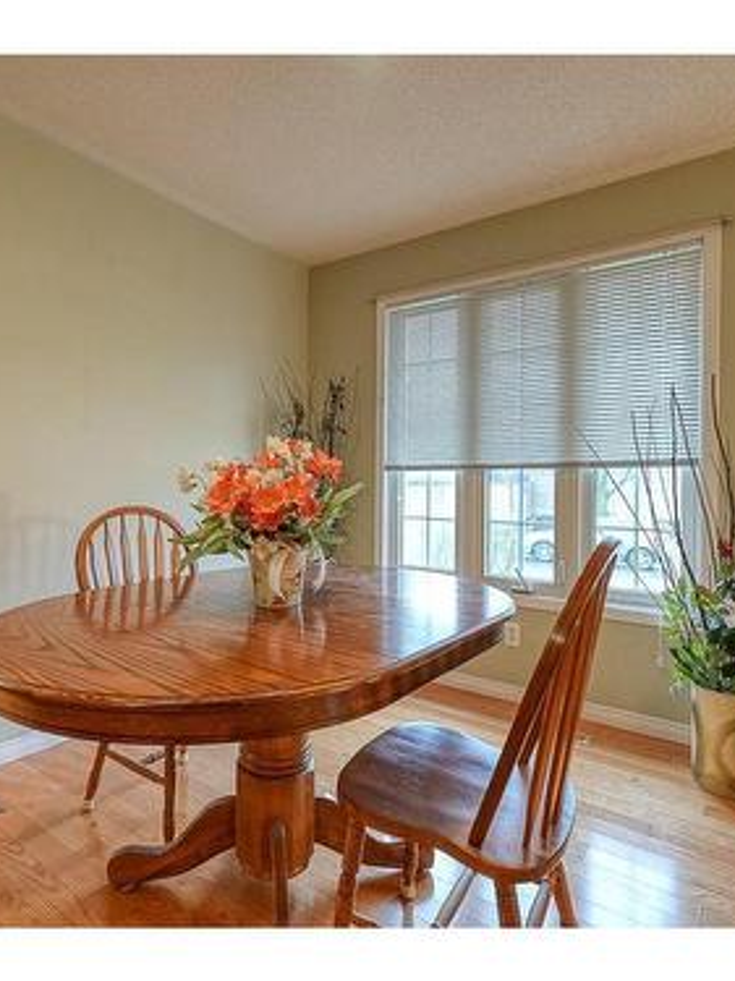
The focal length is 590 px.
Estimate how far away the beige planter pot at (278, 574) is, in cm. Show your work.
Edges: (275, 540), (275, 609)
Real span ≈ 16.4 cm
Apparent span = 609 − 540 = 69 px
Distance from the camera = focal length × real span / apparent span = 590 × 16.4 / 69 = 140.2 cm
